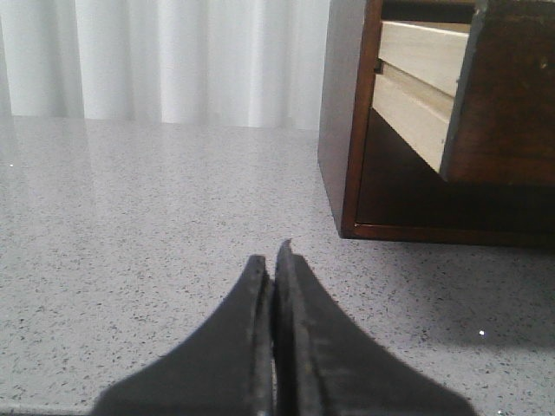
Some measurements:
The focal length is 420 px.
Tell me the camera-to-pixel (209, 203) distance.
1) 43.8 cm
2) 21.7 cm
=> 1) 43.8 cm
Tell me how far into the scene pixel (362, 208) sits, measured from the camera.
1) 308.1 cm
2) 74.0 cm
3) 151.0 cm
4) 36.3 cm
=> 4) 36.3 cm
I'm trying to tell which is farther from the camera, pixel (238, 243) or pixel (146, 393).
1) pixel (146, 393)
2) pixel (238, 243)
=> 2) pixel (238, 243)
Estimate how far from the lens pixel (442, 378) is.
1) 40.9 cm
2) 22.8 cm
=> 2) 22.8 cm
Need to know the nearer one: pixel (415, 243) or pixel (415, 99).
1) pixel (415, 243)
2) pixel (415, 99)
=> 2) pixel (415, 99)
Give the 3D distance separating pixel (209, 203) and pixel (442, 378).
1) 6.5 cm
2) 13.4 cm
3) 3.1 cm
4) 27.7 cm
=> 4) 27.7 cm
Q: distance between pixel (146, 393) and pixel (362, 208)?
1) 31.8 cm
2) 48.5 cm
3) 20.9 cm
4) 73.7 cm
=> 1) 31.8 cm
